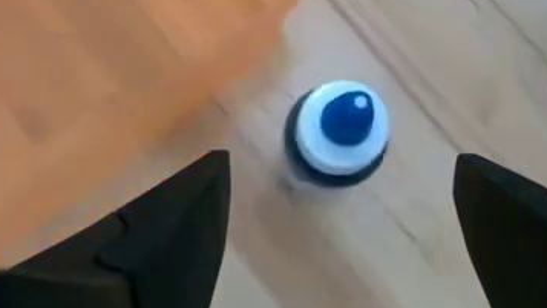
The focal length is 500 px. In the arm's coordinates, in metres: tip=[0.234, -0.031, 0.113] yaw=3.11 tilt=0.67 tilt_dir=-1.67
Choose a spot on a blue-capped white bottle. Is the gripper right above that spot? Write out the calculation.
Blue-capped white bottle: at (339, 131)
Spot straight below the gripper: (306, 211)
Gap right in the picture: about 0.003 m
Gap up in the picture: about 0.016 m
Picture right, in the arm's axes = (cos(yaw), sin(yaw)) = (cos(3.11), sin(3.11)) = (-1.000, 0.032)
Picture up, in the arm's axes = (-sin(yaw), cos(yaw)) = (-0.032, -1.000)
Move = gap right * picture right + gap up * picture up = 0.003 * (-1.000, 0.032) + 0.016 * (-0.032, -1.000) = (-0.004, -0.016) m
New position = tip + move = (0.234, -0.031) + (-0.004, -0.016) = (0.230, -0.047) m
Distance to move = sqrt((-0.004)^2 + (-0.016)^2) = 0.016 m
Lined up (within 0.02 m)? 0.016 < 0.02, so yes
